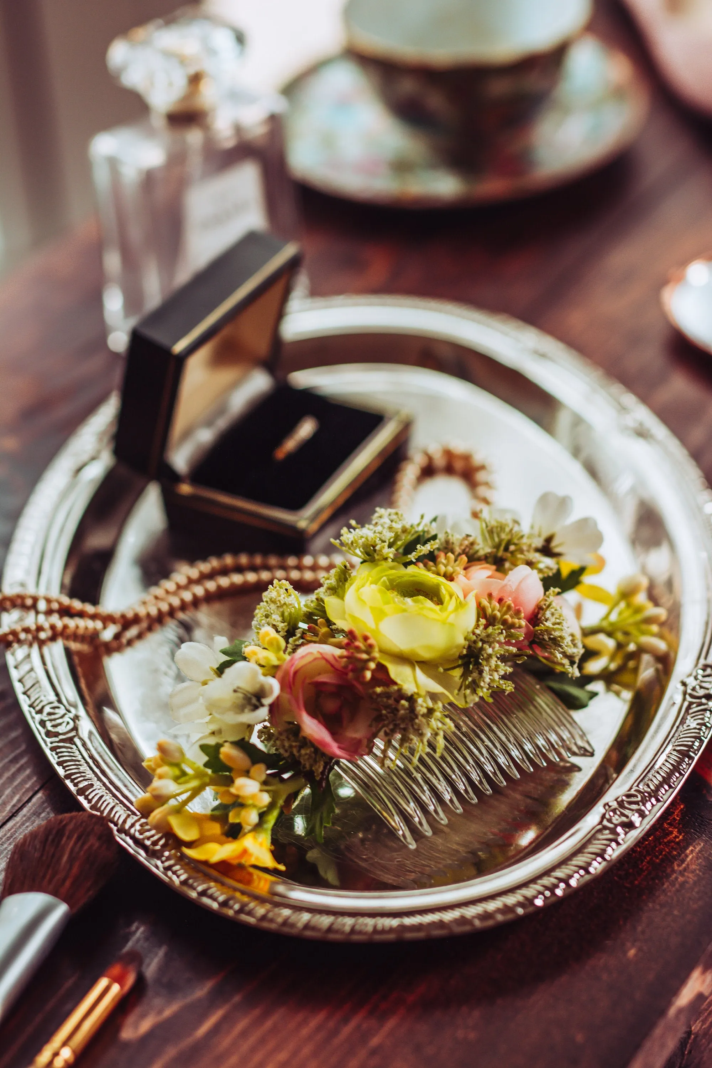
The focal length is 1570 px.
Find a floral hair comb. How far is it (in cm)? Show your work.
Location: (397, 681)
Edge pixels: (137, 801), (636, 575)
Size in pixels = √((636 - 137)² + (801 - 575)²) = 548 px
Physical size ≈ 13.7 cm
Distance = focal length × physical size / size in pixels = 1570 × 13.7 / 548 = 39.2 cm
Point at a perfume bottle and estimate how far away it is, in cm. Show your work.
Location: (183, 163)
Edge pixels: (122, 349), (211, 16)
Size in pixels = √((211 - 122)² + (349 - 16)²) = 345 px
Physical size ≈ 12.7 cm
Distance = focal length × physical size / size in pixels = 1570 × 12.7 / 345 = 57.8 cm
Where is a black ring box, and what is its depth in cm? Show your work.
Location: (242, 411)
Edge pixels: (187, 283), (300, 546)
Size in pixels = √((300 - 187)² + (546 - 283)²) = 286 px
Physical size ≈ 9.1 cm
Distance = focal length × physical size / size in pixels = 1570 × 9.1 / 286 = 50.0 cm
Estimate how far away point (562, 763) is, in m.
0.422
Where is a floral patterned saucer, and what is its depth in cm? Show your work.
Location: (411, 156)
Edge pixels: (289, 150), (645, 118)
Size in pixels = √((645 - 289)² + (150 - 118)²) = 357 px
Physical size ≈ 15.1 cm
Distance = focal length × physical size / size in pixels = 1570 × 15.1 / 357 = 66.4 cm
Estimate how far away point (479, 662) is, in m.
0.385
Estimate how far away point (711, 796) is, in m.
0.418
